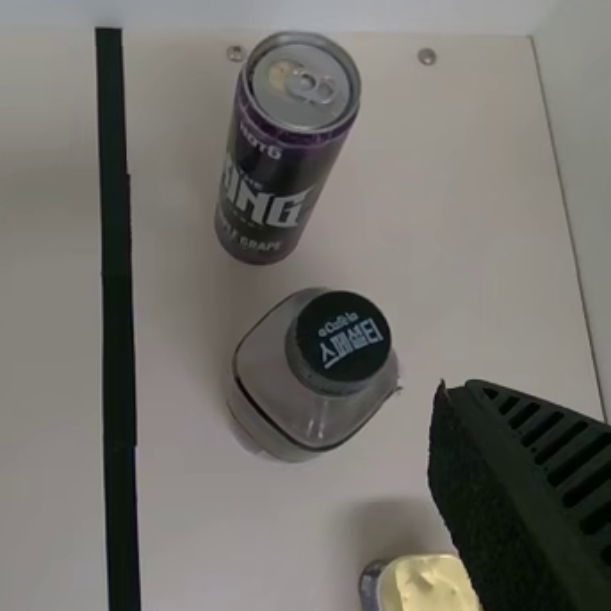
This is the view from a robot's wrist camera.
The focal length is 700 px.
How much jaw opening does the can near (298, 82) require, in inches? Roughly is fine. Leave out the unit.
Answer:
2
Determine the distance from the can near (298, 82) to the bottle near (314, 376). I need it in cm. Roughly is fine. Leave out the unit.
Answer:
14
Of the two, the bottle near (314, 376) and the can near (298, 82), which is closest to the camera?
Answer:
bottle
